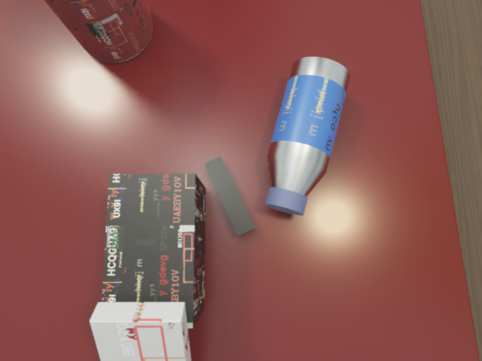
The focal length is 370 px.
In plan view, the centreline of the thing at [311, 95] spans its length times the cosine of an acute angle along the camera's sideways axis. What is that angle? 74 deg
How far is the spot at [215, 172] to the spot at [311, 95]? 9.4 centimetres
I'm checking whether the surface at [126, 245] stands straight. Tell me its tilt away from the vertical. 90 deg
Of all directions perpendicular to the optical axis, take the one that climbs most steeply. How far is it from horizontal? 10 deg
